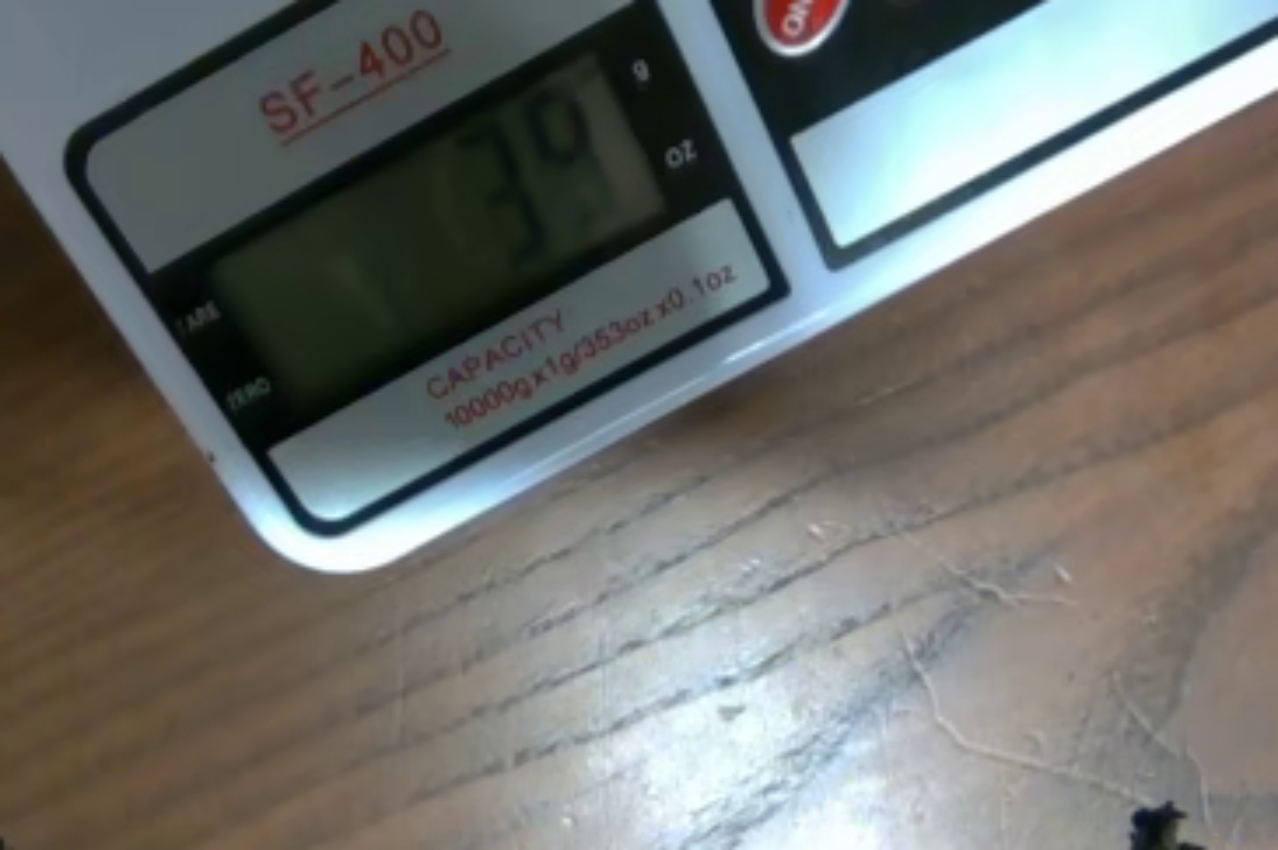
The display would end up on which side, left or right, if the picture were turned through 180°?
right
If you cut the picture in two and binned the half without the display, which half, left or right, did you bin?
right
